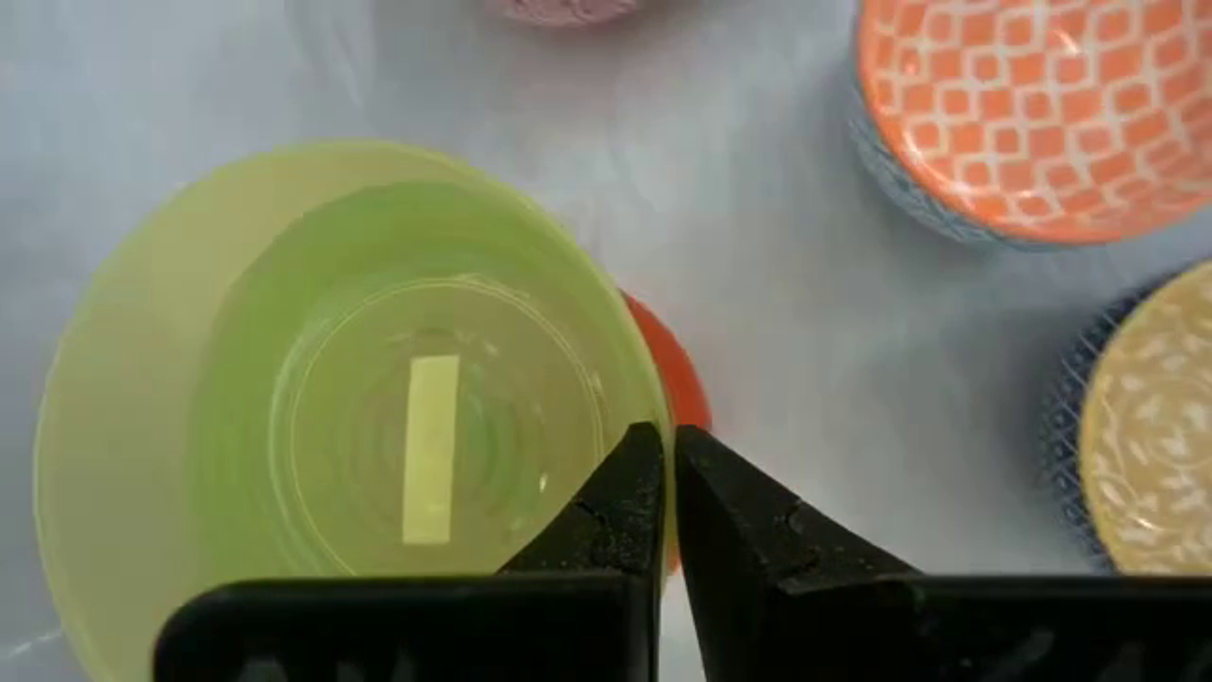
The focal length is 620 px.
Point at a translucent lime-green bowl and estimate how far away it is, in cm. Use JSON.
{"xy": [351, 385], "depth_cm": 14.7}
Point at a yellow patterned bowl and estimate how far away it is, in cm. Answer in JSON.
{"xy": [1146, 413], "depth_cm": 21.3}
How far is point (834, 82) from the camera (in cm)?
23.9
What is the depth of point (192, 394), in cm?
13.7
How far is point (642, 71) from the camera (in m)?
0.246
